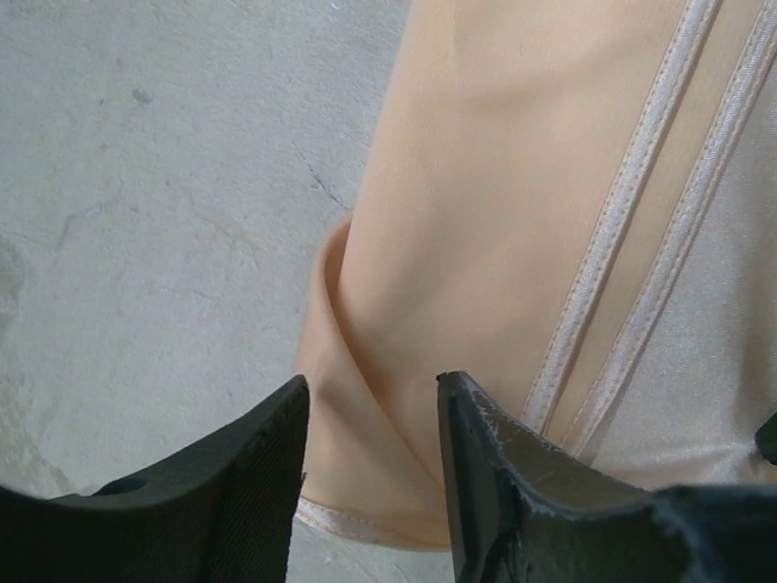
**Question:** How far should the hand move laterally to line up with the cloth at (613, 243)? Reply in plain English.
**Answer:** Roughly 66 millimeters to the right for the cloth.

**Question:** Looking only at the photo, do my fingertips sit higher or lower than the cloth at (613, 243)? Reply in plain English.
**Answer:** In the photo, the fingertips appear lower than the cloth at (613, 243).

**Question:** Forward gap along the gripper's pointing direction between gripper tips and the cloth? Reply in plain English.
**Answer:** Around 30 millimeters forward.

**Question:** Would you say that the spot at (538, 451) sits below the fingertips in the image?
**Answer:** Yes.

